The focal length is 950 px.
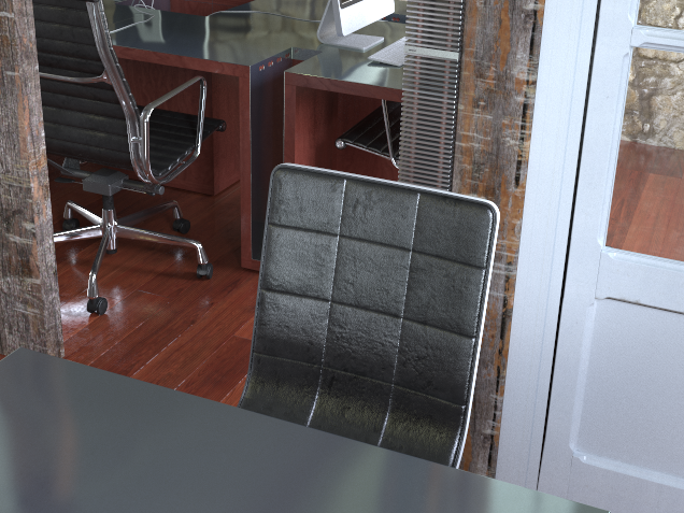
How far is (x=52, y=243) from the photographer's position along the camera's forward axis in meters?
2.68

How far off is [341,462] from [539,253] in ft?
2.43

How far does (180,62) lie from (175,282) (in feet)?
2.41

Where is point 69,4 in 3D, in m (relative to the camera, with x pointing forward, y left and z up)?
(2.70, 0.77, 0.71)

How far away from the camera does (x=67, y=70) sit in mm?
2867

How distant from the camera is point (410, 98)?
74.7 inches

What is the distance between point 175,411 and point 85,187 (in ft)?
6.07

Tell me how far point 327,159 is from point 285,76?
442 millimetres

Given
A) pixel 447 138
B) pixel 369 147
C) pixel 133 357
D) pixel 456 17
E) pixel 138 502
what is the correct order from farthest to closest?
pixel 369 147 > pixel 133 357 > pixel 447 138 > pixel 456 17 > pixel 138 502

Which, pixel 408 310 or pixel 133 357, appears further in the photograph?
pixel 133 357

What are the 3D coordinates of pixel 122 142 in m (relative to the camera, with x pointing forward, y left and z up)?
(2.94, 0.67, 0.35)

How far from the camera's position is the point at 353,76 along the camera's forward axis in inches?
116

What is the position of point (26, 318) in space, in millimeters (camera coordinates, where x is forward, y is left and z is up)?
(2751, 878, -170)

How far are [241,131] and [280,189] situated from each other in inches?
57.2

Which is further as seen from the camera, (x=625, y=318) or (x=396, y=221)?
(x=625, y=318)

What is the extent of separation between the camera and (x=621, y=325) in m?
1.94

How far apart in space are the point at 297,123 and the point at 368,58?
326 millimetres

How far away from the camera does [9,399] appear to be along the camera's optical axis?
1.52 meters

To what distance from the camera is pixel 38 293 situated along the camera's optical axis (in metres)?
2.69

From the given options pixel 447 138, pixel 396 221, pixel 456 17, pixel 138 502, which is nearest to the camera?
pixel 138 502

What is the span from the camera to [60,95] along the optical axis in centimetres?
296

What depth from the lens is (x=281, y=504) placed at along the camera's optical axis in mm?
1313
